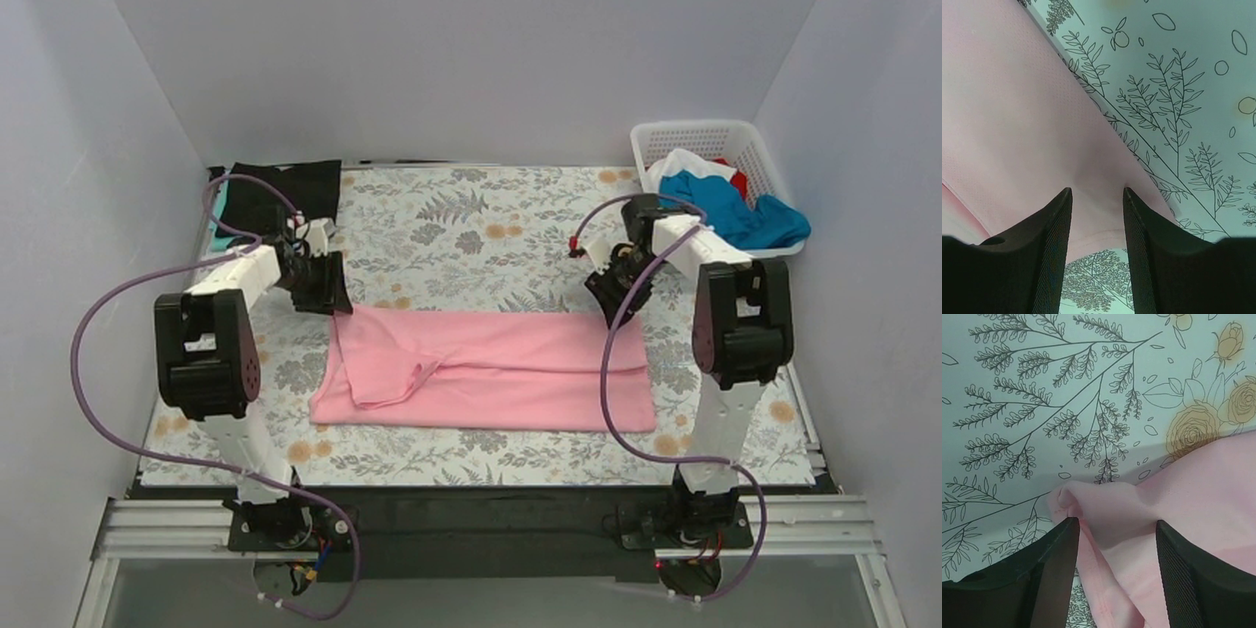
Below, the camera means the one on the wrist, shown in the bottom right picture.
Should the TCP slide left or right to align with the pink t-shirt near x=1254, y=481?
Answer: Right, no doubt.
How far should I advance the hand so its fingertips are level with the pink t-shirt near x=1254, y=481? Give it in cm.
Answer: Approximately 4.9 cm.
